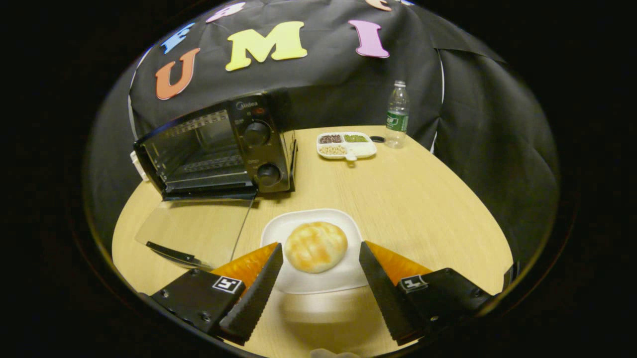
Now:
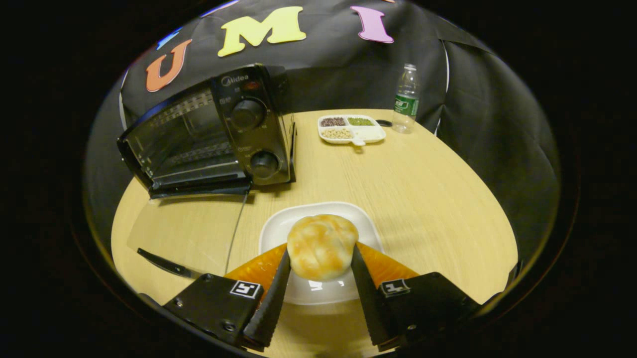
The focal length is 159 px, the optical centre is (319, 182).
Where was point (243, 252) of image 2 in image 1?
[246, 250]
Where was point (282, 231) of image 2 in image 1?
[281, 233]
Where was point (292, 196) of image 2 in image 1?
[291, 203]
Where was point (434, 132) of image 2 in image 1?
[430, 145]
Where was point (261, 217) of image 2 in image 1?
[263, 220]
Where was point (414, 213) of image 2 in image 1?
[397, 219]
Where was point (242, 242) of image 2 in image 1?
[246, 241]
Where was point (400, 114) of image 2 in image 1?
[391, 130]
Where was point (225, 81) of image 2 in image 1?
[239, 106]
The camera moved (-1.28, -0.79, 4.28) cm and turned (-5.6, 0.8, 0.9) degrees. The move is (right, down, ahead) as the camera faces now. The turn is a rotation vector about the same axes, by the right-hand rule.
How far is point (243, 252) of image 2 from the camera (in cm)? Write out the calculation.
In image 1: (246, 250)
Lens distortion: too large to triangulate
Depth ≈ 17.9 cm
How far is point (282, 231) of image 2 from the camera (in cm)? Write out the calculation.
In image 1: (281, 233)
Lens distortion: too large to triangulate
Depth ≈ 20.2 cm
